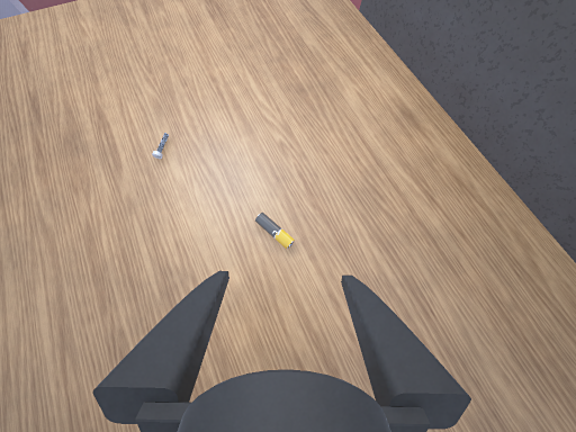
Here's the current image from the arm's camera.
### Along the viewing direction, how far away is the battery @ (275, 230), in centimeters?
I'd estimate 25.1 centimeters.

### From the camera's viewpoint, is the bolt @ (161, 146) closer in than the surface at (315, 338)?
No.

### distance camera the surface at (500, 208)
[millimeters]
The camera is 281 millimeters from the surface at (500, 208).

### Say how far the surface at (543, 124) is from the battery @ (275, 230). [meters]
0.514 meters

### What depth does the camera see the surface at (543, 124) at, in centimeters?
Roughly 38.8 centimeters.

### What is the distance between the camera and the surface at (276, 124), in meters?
It's about 0.313 meters away.

